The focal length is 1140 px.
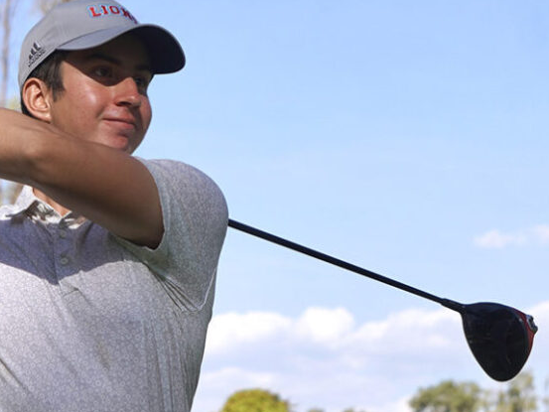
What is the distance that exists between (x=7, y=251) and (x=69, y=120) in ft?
1.20

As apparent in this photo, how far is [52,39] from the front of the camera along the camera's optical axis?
8.76 feet

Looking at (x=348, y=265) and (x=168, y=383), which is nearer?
(x=168, y=383)

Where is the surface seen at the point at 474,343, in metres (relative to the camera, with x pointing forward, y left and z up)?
(3.64, -0.63, -0.43)

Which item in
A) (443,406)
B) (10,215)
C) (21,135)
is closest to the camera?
(21,135)

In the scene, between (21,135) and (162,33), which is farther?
(162,33)

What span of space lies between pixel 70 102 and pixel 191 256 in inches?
19.4

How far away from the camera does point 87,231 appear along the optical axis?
2445 mm

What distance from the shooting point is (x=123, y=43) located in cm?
267

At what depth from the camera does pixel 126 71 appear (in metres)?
2.67

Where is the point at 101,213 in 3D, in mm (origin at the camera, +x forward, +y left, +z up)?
(2247, 343, -16)

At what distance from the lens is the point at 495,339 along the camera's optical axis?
3613mm

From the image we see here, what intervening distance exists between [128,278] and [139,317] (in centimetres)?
9

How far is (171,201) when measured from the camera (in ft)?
7.84

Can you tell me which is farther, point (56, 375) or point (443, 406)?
point (443, 406)

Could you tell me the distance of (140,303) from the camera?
2.36 m

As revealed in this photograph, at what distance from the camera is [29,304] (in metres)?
2.34

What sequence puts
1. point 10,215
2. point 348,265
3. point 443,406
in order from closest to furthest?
point 10,215, point 348,265, point 443,406

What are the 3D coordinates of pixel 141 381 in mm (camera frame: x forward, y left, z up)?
(2305, 270, -357)

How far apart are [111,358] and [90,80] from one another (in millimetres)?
697

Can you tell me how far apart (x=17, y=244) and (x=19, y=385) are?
13.2 inches

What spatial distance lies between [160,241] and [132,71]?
507 mm

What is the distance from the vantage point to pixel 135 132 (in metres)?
2.67
